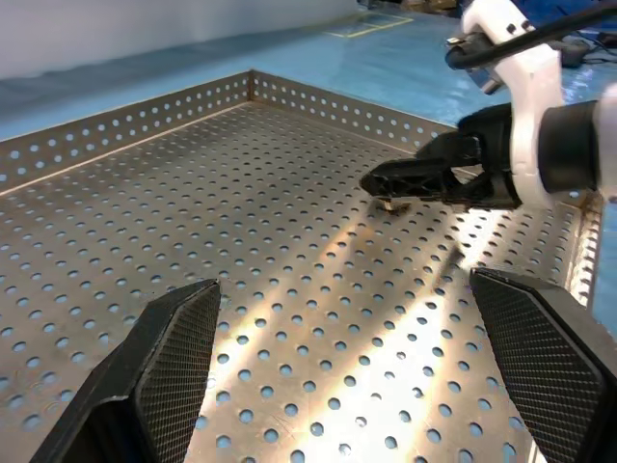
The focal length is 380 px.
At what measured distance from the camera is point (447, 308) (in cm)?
22.6

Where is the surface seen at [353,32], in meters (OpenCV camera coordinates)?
(0.092, -0.414, 0.777)

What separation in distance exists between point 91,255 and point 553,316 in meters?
0.244

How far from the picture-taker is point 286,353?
0.195 metres

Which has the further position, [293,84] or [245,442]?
[293,84]

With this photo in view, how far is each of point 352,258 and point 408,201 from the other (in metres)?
0.072

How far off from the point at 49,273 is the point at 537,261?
0.314 m

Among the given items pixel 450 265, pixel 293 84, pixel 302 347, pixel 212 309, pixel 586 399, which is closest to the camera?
pixel 586 399

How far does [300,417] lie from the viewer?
171 mm

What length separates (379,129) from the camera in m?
0.388

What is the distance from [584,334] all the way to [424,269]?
0.187m

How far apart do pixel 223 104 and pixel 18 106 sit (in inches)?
8.71

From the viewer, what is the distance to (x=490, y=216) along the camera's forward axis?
29.8 centimetres

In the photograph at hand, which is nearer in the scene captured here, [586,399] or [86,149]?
[586,399]

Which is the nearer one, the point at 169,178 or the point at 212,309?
the point at 212,309

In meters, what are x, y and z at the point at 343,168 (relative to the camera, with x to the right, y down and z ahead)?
(0.031, -0.058, 0.339)

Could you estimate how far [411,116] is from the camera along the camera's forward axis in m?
0.369

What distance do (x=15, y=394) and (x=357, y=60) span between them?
615 millimetres

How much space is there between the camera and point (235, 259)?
242mm

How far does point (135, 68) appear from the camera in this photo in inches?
20.43

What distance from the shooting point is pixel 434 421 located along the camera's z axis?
0.572 ft

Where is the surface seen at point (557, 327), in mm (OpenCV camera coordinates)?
(46, 17, 69)

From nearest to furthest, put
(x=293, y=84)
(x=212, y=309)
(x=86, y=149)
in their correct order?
1. (x=212, y=309)
2. (x=86, y=149)
3. (x=293, y=84)
